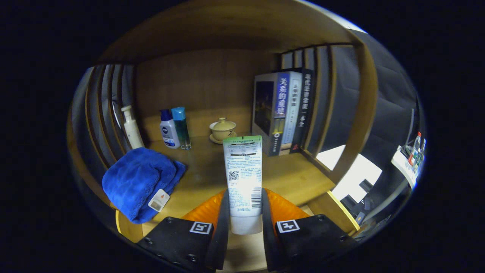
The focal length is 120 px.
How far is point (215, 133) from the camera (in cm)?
39.4
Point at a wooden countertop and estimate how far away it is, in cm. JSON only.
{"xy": [288, 176], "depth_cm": 27.5}
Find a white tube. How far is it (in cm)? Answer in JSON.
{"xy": [243, 178], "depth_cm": 12.3}
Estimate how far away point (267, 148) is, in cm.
35.3
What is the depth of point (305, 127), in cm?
32.5
